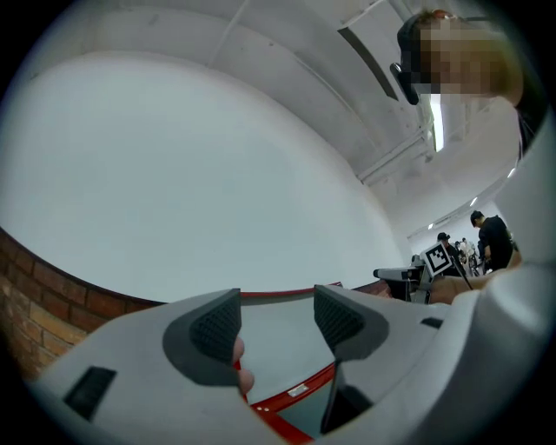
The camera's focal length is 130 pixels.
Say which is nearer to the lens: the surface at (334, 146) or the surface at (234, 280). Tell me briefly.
The surface at (234, 280) is closer.
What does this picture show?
A wide-angle view past two dark gripper jaws shows a large white panel with red edging, a brick wall on the left, and people in a white room on the right.
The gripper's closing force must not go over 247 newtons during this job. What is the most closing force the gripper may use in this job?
The closing force may be at most 247 newtons.
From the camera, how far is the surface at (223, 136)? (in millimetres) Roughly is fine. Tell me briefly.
It's 404 mm away.
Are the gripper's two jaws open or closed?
Open, with a gap between them
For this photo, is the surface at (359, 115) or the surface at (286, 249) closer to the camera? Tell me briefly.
Pretty sure it's the surface at (286, 249).
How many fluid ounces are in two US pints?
Two US pints equal 32 US fluid ounces.
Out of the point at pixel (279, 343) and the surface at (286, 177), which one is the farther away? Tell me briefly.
Farther: the surface at (286, 177)
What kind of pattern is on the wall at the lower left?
It has a brick pattern in reddish-brown and tan tones.
